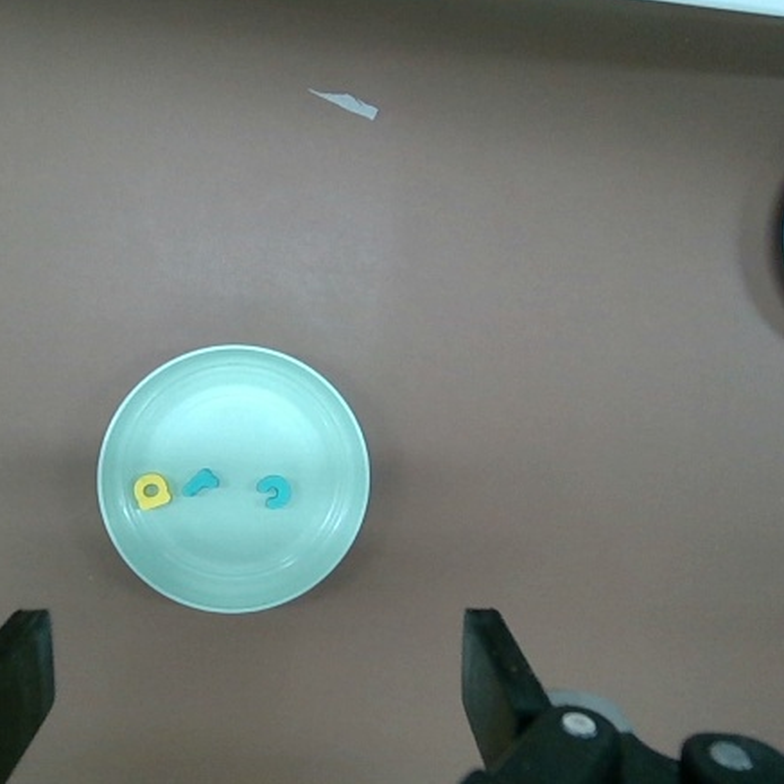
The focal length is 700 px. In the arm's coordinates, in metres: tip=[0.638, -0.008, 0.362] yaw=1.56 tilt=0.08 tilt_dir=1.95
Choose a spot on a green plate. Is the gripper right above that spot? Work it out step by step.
Green plate: at (248, 415)
Spot straight below the gripper: (254, 416)
Gap right in the image ≈ -0.005 m
Gap up in the image ≈ 0.002 m
Image right, in the arm's axes = (cos(yaw), sin(yaw)) = (cos(1.56), sin(1.56)) = (0.011, 1.000)
Image up, in the arm's axes = (-sin(yaw), cos(yaw)) = (-1.000, 0.011)
Move = gap right × image right + gap up × image up = -0.005 × (0.011, 1.000) + 0.002 × (-1.000, 0.011) = (-0.002, -0.005) m
Target = tip + move = (0.638, -0.008) + (-0.002, -0.005) = (0.636, -0.013) m
Length of the move = √((-0.002)² + (-0.005)²) = 0.005 m
Lined up (within 0.02 m)? 0.005 < 0.02, so yes
